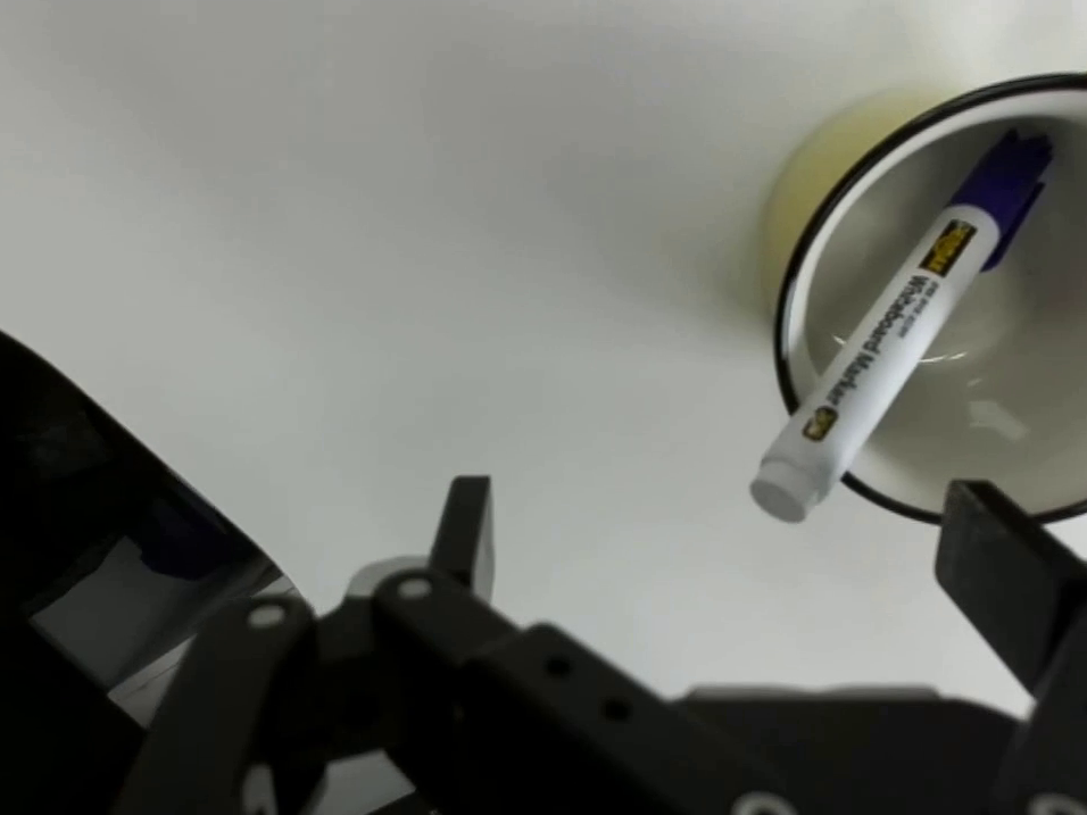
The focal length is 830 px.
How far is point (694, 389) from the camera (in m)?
0.280
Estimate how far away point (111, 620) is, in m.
0.637
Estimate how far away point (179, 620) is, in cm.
63.8
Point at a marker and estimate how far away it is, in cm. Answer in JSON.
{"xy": [811, 455], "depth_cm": 15.8}
